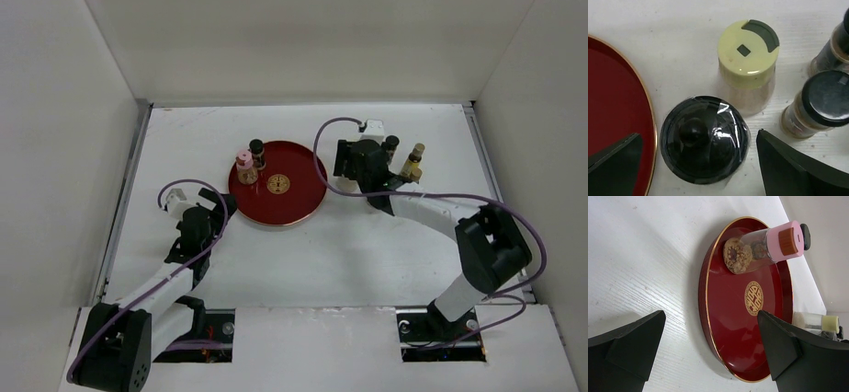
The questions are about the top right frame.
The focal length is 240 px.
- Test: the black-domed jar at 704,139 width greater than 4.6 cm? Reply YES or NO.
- YES
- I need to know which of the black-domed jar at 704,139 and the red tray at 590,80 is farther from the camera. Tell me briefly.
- the red tray
